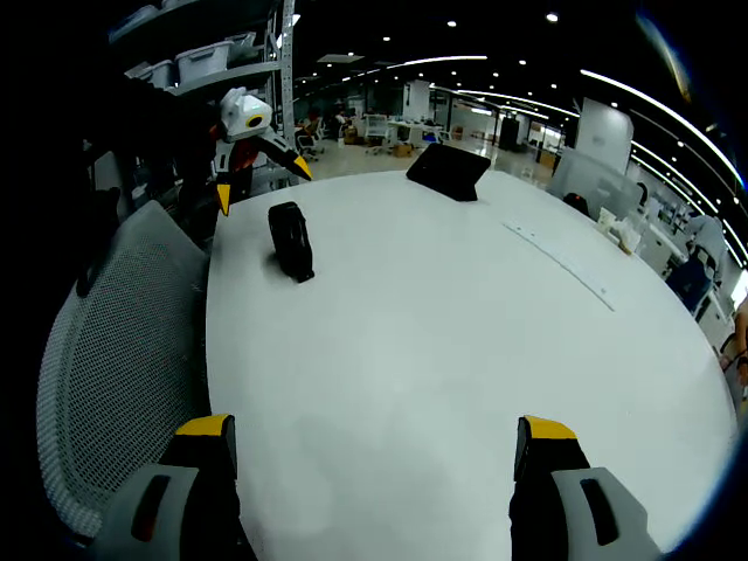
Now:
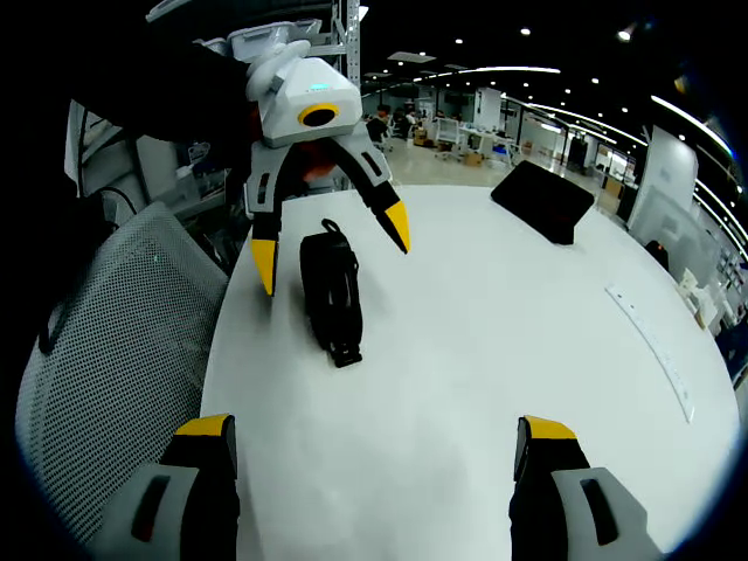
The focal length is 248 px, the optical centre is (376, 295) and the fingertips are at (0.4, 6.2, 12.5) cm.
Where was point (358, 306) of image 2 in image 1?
[308, 244]
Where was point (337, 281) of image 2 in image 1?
[294, 222]
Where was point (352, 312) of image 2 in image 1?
[305, 248]
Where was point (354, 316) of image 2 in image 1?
[307, 250]
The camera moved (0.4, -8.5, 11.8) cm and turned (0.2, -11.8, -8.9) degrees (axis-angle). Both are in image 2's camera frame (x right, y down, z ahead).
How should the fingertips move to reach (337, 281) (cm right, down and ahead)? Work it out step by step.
Match in image 1: (294, 222)
Lens distortion: too large to triangulate
Estimated depth ≈ 19.6 cm
Right of the camera = (x - centre x) * depth / focal length = (337 - 376) * 19.6 / 248 = -3.1 cm
Down from the camera = (y - centre y) * depth / focal length = (281 - 295) * 19.6 / 248 = -1.1 cm
Offset = (right, down, depth) - fingertips = (-3.1, -1.1, 19.6) - (0.4, 6.2, 12.5) = (-3.5, -7.3, 7.1) cm
Between the fingers? no
